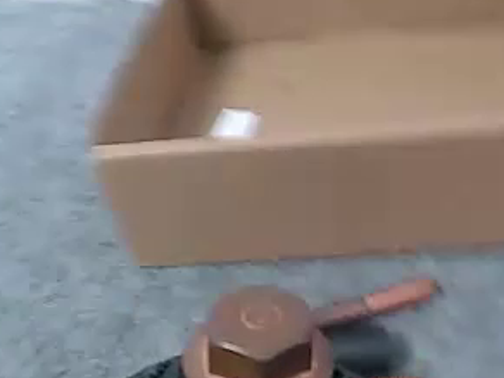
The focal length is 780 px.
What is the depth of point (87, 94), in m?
0.46
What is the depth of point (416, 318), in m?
0.31
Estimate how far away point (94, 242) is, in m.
0.37
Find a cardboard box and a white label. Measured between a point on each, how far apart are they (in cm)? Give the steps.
Cardboard box: at (340, 92), depth ~ 42.2 cm
White label: at (230, 118), depth ~ 42.0 cm
Difference across the image ~ 6.2 cm
Depth difference = 42.2 - 42.0 = 0.2 cm
Total distance = sqrt(difference across the image**2 + depth difference**2) = sqrt(6.2**2 + 0.2**2) = 6.2 cm
